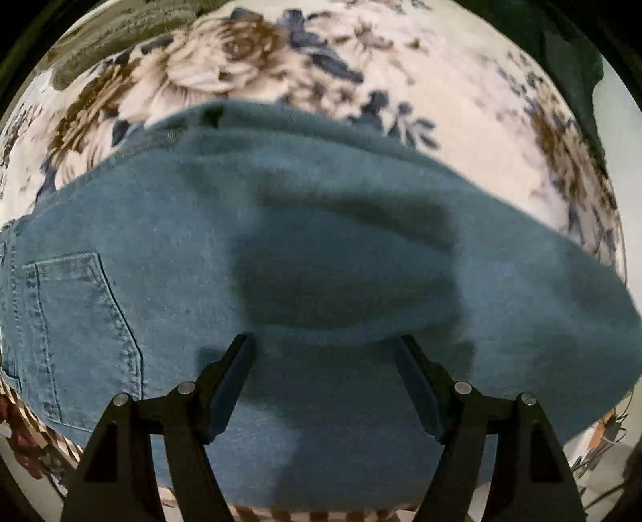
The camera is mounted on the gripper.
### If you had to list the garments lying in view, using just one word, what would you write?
Jeans

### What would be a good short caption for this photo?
Gripper above denim on floral fabric

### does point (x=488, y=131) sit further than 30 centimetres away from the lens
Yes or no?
No.

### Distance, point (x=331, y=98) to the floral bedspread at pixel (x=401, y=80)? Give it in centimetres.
7.4

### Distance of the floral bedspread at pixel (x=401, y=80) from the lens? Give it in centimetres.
16.6

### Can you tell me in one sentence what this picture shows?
A black two-fingered gripper is positioned over a blue denim garment with a stitched pocket, lying on a floral-patterned fabric surface.

